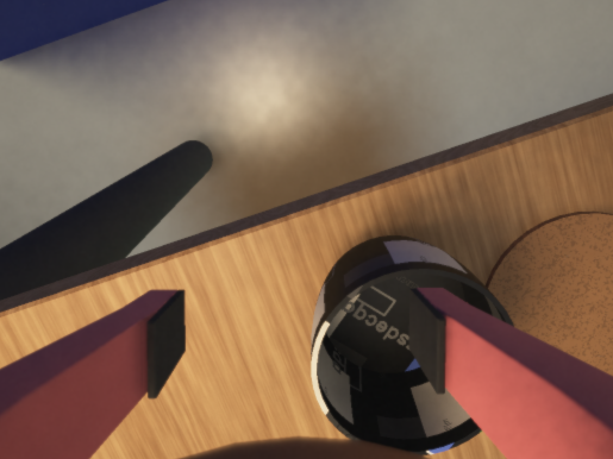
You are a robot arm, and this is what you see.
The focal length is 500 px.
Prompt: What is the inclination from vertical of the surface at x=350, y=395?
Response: 4 deg

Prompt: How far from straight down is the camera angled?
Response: 18 deg

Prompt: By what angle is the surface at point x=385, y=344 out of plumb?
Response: 90 deg

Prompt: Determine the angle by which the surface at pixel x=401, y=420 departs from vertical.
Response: 2 deg

